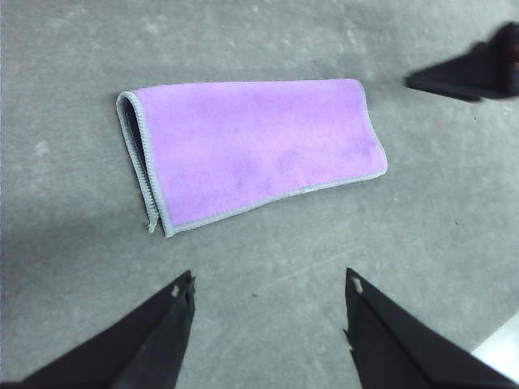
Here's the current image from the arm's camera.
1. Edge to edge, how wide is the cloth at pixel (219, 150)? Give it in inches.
4.5 in
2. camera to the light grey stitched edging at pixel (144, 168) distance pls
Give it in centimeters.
28.2 cm
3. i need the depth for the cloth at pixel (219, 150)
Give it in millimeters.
311 mm
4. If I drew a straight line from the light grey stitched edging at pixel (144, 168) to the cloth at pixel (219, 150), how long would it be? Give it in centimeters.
6.3 cm
